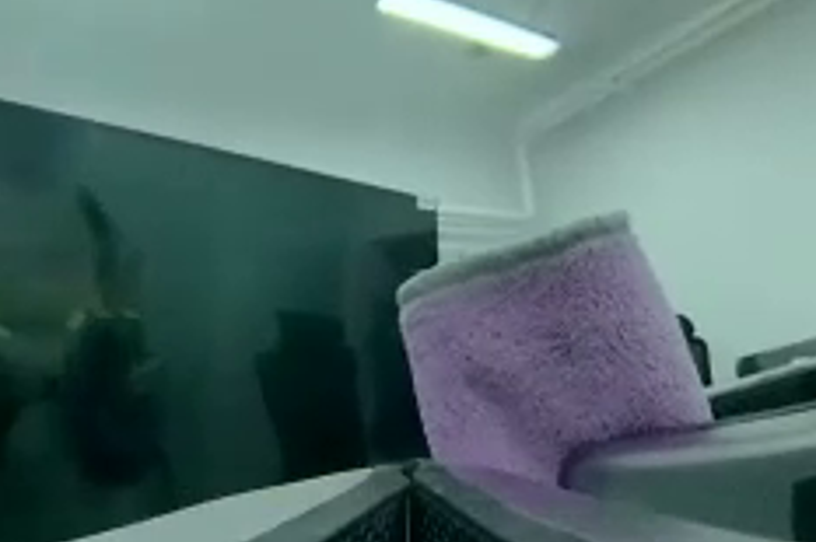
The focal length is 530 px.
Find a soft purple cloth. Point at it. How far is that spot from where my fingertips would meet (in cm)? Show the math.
Where the fingertips would meet: at (431, 449), depth ≈ 11.0 cm
Soft purple cloth: at (551, 347), depth ≈ 11.6 cm
Ahead = object depth − fingertip depth = 11.6 − 11.0 = 0.6 cm
Right of the fingertips ≈ 2.8 cm
Down from the fingertips ≈ -2.1 cm
Distance = √(ahead² + right² + down²) = √(0.6² + 2.8² + (-2.1)²) = 3.6 cm
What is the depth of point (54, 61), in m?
2.961
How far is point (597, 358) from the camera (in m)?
0.113
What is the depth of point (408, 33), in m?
3.682
